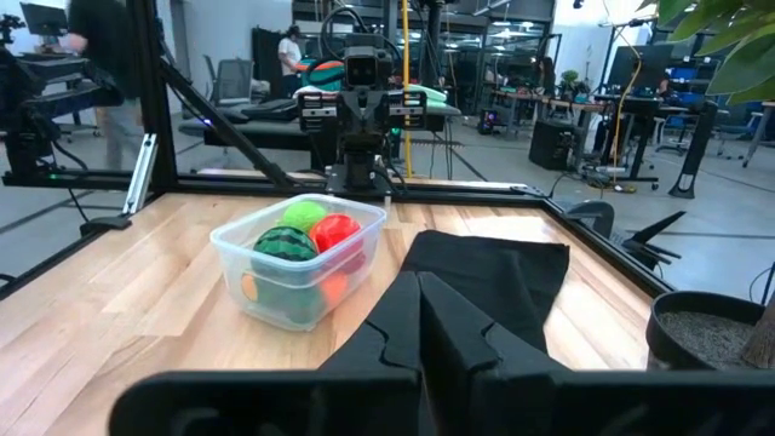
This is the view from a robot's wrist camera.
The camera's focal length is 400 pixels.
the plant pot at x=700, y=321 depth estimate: 11.4 inches
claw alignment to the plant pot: Right: 8.8 inches, then down: 4.5 inches
